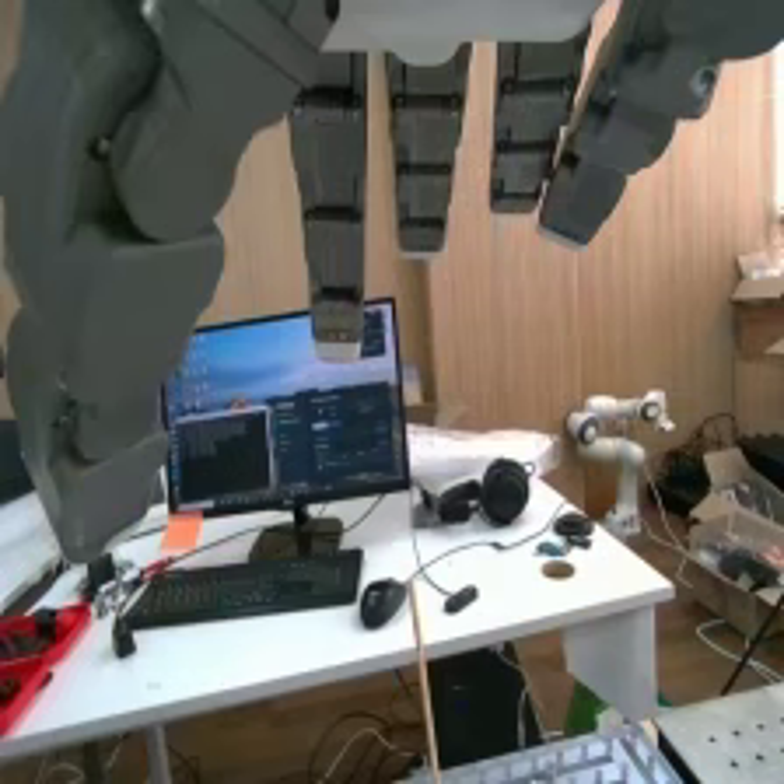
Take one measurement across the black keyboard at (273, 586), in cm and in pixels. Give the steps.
True size ≈ 43.7 cm
Edge pixels: (136, 603), (358, 576)
Apparent size = sqrt((358 - 136)^2 + (603 - 576)^2) = 224 px
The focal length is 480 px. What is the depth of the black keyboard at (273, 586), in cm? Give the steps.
Depth = focal length * true size / apparent size = 480 * 43.7 / 224 = 93.6 cm
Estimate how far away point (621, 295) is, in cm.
285.1
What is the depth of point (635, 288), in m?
2.86
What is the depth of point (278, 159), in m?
2.65
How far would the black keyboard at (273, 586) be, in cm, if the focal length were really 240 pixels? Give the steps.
Depth = focal length * true size / apparent size = 240 * 43.7 / 224 = 46.8 cm
